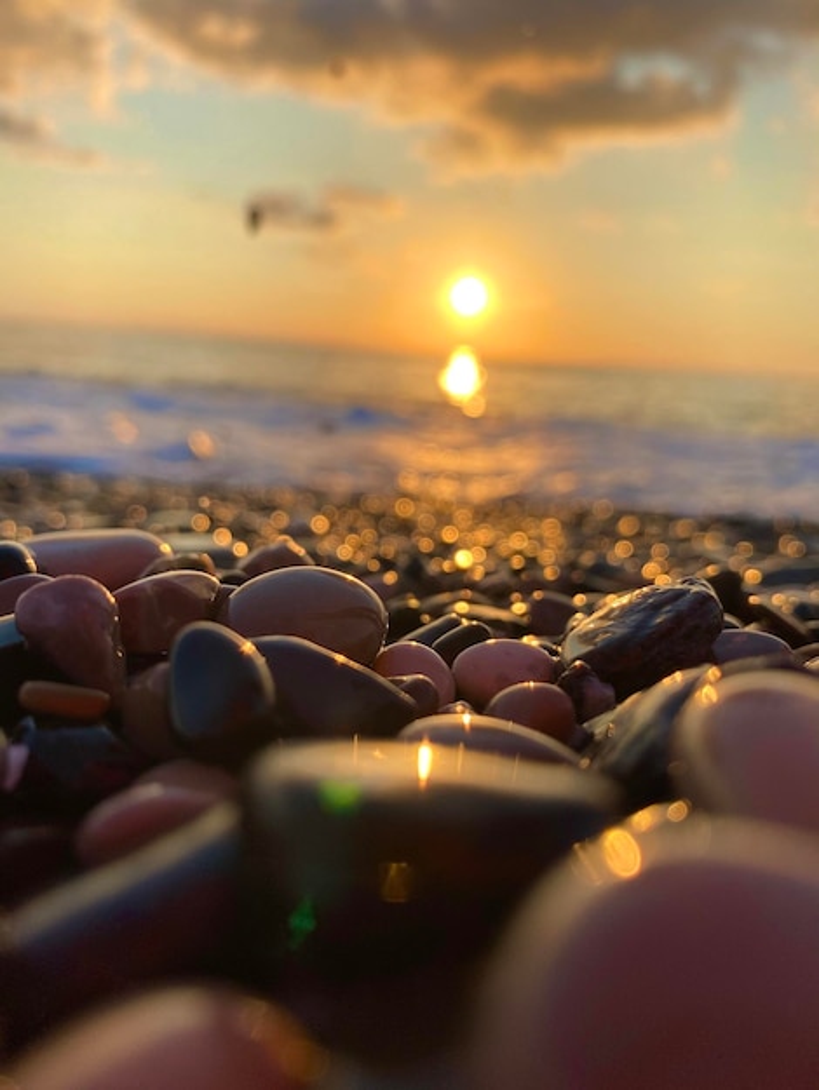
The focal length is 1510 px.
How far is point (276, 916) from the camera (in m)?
0.168
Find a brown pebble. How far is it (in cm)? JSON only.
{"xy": [311, 610], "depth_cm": 25.5}
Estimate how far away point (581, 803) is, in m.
0.174
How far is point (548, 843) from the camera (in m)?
0.169
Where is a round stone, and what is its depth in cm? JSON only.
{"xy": [488, 737], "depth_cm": 19.9}
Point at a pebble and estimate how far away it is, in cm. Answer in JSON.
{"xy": [394, 876], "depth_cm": 16.6}
